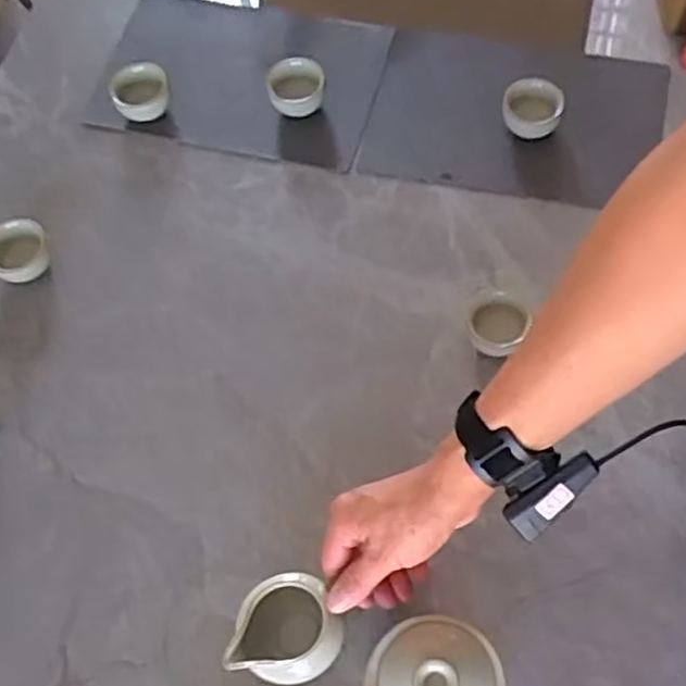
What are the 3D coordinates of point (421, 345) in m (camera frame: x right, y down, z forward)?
(0.071, 0.002, 0.713)

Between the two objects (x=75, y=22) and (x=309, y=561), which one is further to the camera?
(x=75, y=22)

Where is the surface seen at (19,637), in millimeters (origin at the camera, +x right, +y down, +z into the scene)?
(-257, 234, 626)

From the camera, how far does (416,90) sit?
0.835 m

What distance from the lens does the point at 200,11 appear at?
90.9 centimetres

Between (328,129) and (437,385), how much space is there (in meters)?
0.307

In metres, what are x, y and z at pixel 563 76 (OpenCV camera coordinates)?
(0.225, -0.269, 0.819)

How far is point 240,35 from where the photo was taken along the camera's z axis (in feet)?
2.876

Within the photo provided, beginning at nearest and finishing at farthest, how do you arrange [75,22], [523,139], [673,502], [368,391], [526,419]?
[526,419]
[673,502]
[368,391]
[523,139]
[75,22]

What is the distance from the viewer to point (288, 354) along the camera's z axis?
726 millimetres

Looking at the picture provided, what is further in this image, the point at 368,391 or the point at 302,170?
the point at 302,170

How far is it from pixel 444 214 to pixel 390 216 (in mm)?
53

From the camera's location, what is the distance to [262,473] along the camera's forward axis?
0.677 metres

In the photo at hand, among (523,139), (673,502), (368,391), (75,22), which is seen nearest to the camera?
(673,502)

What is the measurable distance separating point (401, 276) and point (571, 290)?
32.3 centimetres

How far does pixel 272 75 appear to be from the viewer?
0.837 m

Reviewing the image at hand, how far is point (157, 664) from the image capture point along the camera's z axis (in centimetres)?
60.9

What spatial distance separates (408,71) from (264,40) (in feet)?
0.503

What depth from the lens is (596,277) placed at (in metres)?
0.423

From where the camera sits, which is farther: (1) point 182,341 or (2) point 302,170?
(2) point 302,170

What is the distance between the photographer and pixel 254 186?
32.07 inches

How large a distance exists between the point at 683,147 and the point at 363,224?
416 mm

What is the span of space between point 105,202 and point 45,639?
0.422 m
